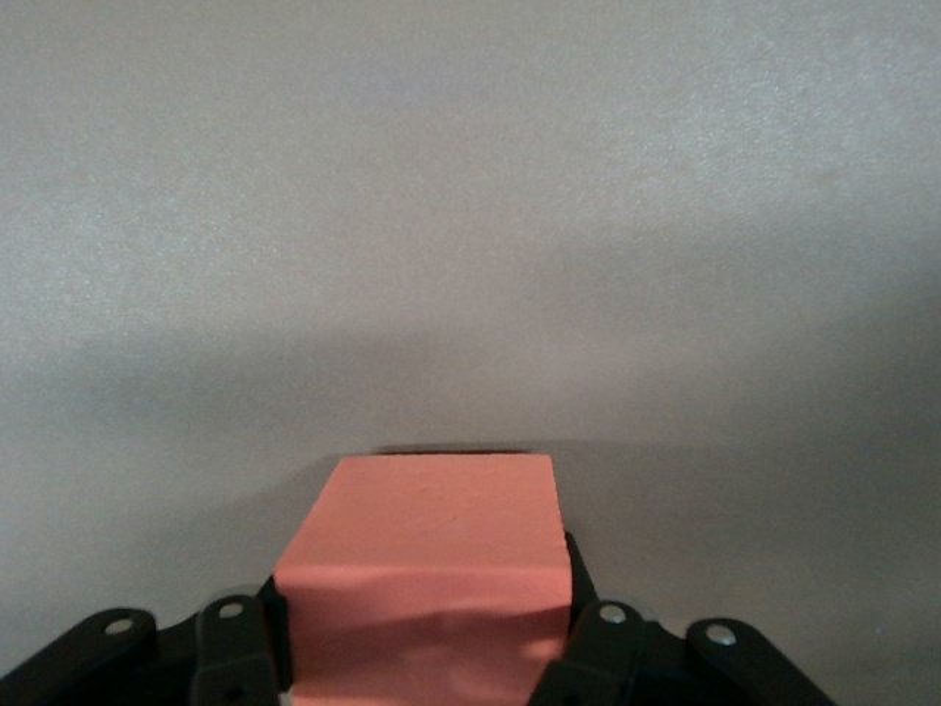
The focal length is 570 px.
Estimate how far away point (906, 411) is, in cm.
17.6
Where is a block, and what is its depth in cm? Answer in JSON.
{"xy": [422, 577], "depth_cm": 11.1}
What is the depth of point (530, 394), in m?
0.178
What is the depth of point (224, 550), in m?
0.190
